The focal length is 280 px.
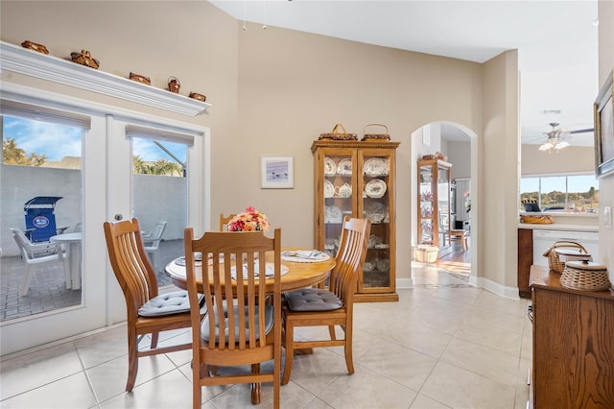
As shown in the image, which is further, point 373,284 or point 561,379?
point 373,284

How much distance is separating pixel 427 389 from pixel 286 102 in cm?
323

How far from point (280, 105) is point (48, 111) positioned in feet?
7.35

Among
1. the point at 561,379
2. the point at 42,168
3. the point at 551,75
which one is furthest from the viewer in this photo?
the point at 551,75

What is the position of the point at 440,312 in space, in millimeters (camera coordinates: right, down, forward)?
(1431, 1154, 2951)

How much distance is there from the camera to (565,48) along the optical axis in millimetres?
3348

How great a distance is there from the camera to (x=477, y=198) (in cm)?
377

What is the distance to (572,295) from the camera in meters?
1.26

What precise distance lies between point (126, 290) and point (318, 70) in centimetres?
323

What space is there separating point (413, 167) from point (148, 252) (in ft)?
16.9

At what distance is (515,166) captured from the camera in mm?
3375

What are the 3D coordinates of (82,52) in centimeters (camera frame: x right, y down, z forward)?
(-185, -125, 228)

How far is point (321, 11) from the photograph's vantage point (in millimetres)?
3100

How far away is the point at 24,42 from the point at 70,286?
193 cm

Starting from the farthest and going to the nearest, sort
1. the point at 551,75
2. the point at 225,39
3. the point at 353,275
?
the point at 551,75
the point at 225,39
the point at 353,275

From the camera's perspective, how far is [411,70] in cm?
372

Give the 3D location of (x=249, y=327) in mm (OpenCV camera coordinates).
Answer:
(-290, 627, 1404)

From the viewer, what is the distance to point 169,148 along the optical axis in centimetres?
299

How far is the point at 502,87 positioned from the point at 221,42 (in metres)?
3.54

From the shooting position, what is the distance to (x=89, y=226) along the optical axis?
243cm

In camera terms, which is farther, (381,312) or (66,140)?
(381,312)

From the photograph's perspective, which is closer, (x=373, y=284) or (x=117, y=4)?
(x=117, y=4)

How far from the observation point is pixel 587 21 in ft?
9.43
